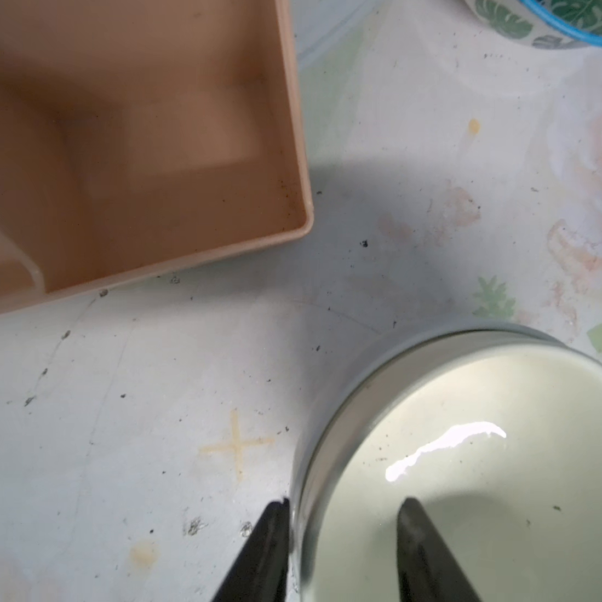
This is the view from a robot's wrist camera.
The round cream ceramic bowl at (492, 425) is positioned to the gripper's right.
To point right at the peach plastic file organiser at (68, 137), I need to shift 10.5 centimetres to the left and 7.3 centimetres up.
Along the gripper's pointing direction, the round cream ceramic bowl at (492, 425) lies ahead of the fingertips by 4.0 centimetres.
